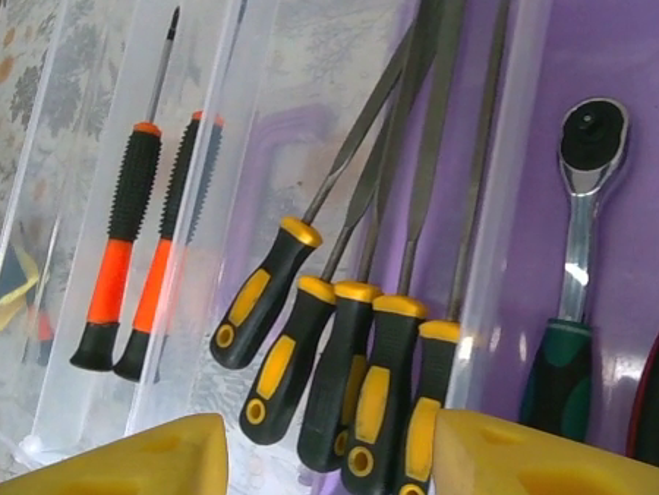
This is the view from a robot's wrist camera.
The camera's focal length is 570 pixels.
what in-plane offset gets the end effector aligned with the orange-and-black screwdriver seen at (141, 155) in the wrist cam view
(Unit: centimeters) No need to be exact. Write numbers in words.
Answer:
Left seven centimetres and up zero centimetres
